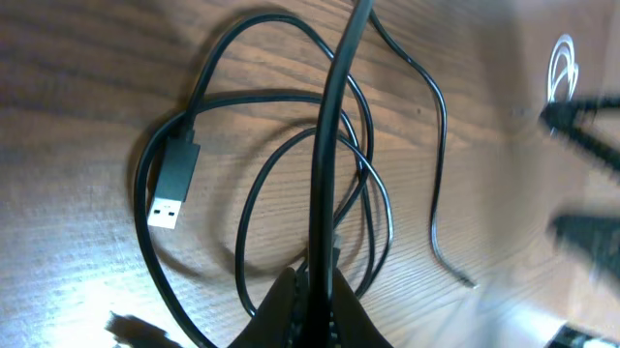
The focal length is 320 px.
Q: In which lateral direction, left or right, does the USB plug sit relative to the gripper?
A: left
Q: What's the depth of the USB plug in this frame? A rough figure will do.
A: 14 cm
